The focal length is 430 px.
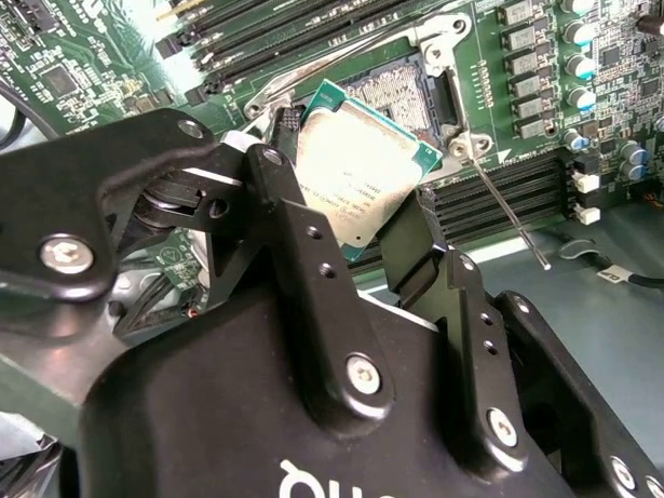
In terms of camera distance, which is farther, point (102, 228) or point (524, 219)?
point (524, 219)

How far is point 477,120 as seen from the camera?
19.5 cm

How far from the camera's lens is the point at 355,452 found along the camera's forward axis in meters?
0.064

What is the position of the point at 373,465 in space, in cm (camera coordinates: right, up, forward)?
(0.6, -3.2, 6.4)

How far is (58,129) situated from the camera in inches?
7.65

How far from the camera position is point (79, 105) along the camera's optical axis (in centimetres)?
18.8

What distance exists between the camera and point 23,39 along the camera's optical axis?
0.557ft

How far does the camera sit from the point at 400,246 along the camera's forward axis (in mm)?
148

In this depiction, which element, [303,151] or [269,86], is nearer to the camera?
[303,151]

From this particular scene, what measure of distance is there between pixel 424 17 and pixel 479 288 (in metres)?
0.114

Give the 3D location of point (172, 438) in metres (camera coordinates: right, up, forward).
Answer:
(-0.020, -0.023, 0.052)

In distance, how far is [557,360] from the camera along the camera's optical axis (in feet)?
0.353

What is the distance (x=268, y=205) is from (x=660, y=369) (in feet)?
0.539

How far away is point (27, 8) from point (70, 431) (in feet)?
0.554

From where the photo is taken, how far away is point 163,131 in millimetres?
98

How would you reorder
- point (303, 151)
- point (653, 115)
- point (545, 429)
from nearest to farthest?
point (545, 429), point (303, 151), point (653, 115)

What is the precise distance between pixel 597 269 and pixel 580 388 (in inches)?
5.11

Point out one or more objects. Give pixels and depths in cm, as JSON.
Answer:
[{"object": "cpu", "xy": [362, 164], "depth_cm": 14.3}]
